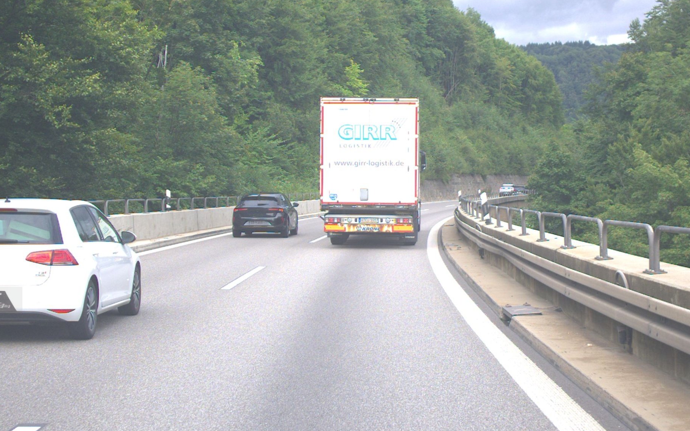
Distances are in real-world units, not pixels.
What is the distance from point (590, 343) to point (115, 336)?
16.0 ft

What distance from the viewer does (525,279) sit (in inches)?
797

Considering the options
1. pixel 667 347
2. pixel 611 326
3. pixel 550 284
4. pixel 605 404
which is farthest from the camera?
pixel 550 284

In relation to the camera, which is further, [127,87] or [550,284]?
[127,87]

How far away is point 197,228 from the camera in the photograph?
138 feet

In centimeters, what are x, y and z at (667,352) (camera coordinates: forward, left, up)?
(1024, -254, -107)

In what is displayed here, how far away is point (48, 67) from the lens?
35422 millimetres

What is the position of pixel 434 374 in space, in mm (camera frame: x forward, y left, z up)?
(10874, -748, -1322)

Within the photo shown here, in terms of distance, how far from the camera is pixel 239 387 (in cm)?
1008

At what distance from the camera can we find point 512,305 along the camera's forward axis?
16177mm

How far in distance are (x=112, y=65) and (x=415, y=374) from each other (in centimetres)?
2944

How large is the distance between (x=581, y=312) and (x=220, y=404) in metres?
6.40

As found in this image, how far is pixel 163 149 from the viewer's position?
5594 centimetres

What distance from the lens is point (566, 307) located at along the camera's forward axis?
15.6 metres

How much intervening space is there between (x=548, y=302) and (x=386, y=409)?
7.72 meters

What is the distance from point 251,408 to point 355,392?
3.51ft

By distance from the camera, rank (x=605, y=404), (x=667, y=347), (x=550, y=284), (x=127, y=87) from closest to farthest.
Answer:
(x=605, y=404)
(x=667, y=347)
(x=550, y=284)
(x=127, y=87)

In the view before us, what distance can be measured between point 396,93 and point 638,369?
22835 millimetres

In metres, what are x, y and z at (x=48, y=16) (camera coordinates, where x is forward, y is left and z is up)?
(39.05, 8.89, 5.93)

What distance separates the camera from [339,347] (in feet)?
42.0

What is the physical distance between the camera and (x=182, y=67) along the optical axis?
211ft

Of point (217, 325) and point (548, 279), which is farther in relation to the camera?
point (548, 279)

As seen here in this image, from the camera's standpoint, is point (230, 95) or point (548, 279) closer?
point (548, 279)
